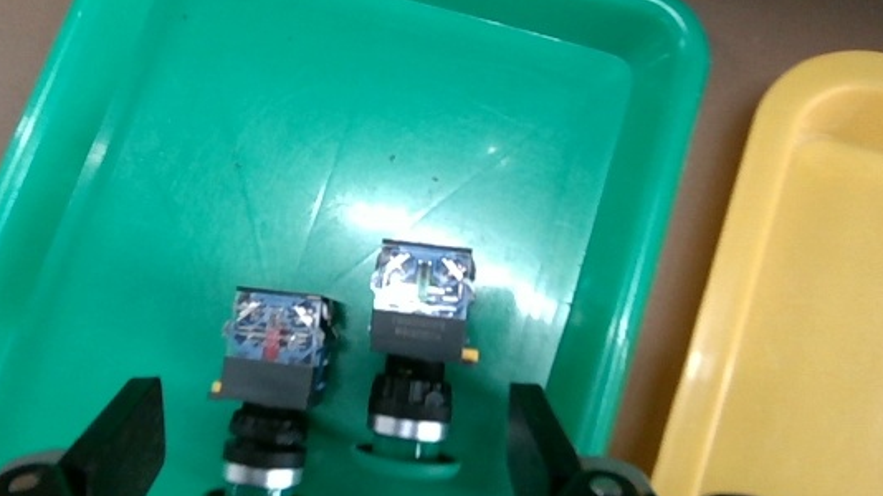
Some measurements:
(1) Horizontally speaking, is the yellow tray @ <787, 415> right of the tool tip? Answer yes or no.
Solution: yes
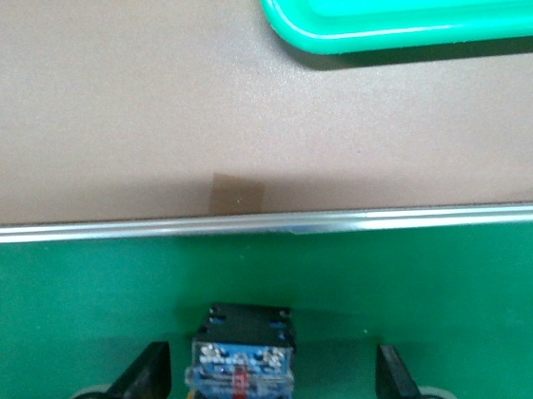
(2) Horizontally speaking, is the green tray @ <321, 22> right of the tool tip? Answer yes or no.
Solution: yes
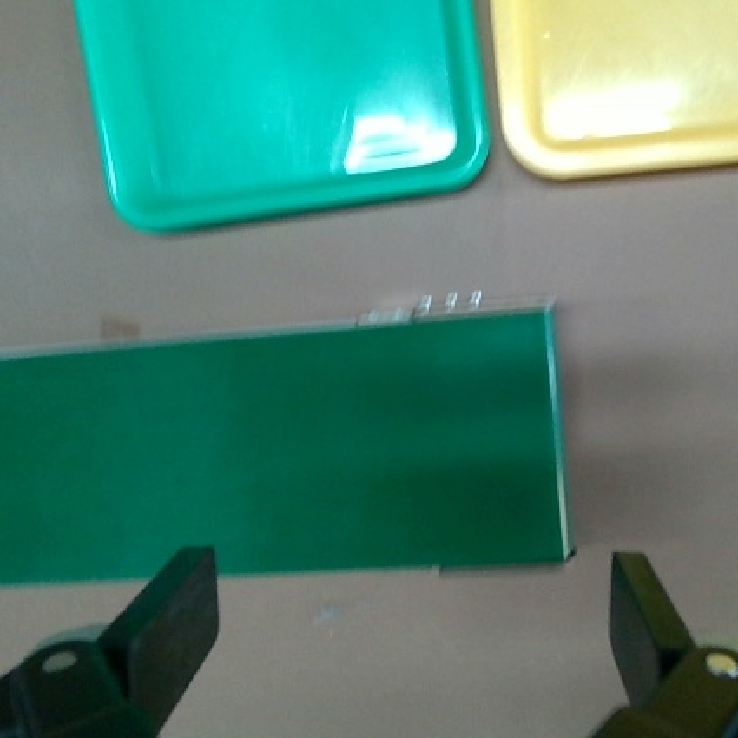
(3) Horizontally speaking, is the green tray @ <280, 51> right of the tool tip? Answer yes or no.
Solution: no
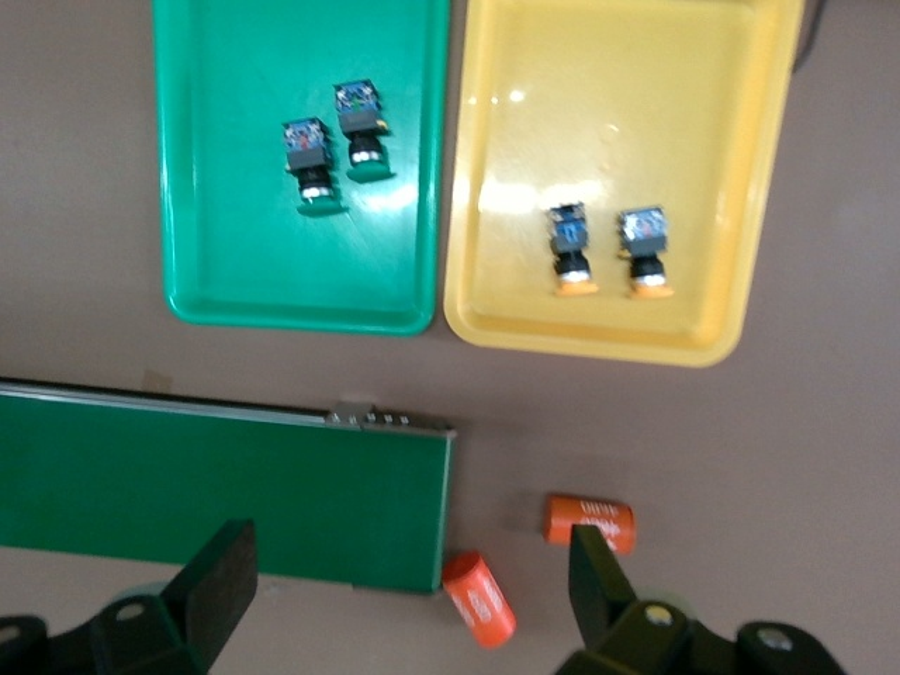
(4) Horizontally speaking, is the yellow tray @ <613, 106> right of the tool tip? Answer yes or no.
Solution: yes
